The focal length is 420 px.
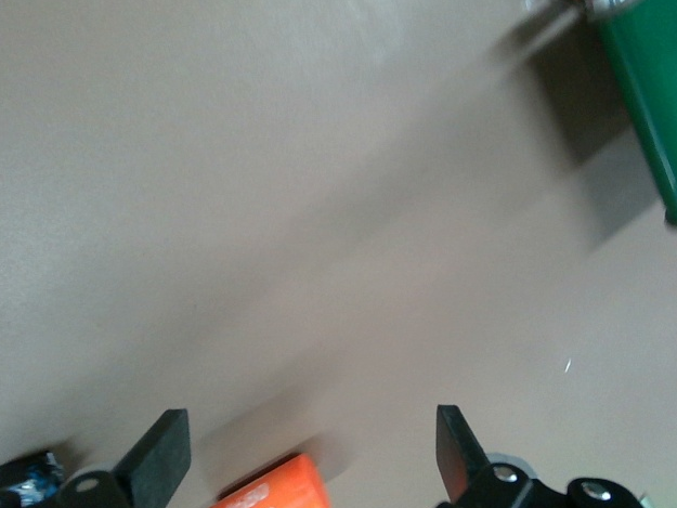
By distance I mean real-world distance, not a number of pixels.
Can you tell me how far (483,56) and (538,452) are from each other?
35.0 cm

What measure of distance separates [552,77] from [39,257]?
1.192 feet

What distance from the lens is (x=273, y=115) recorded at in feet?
0.870

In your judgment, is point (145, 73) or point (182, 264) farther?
point (182, 264)

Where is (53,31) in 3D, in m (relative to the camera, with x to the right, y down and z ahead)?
(-0.155, -0.121, 0.229)

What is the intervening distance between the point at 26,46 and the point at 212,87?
9.7 cm

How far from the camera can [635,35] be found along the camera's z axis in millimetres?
235

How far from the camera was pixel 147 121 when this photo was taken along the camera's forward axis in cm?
25.0

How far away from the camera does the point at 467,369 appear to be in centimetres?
34.6

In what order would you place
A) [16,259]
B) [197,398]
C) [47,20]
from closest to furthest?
[47,20]
[16,259]
[197,398]

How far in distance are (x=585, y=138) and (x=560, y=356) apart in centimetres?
18.7

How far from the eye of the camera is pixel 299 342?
12.04 inches

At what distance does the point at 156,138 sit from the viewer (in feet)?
0.829

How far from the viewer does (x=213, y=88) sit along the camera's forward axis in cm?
25.4

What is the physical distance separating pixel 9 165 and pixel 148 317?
118 mm

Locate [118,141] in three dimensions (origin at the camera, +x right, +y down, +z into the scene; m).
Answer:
(-0.130, -0.067, 0.248)

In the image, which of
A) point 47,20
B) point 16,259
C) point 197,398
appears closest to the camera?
point 47,20

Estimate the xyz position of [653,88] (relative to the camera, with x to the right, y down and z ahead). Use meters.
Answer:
(0.187, -0.098, 0.246)

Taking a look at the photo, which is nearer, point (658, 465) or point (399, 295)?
point (399, 295)

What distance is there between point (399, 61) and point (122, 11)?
0.165 metres

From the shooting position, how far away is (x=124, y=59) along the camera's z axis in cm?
23.9

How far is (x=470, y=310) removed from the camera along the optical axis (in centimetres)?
33.3

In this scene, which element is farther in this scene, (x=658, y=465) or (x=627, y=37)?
(x=658, y=465)
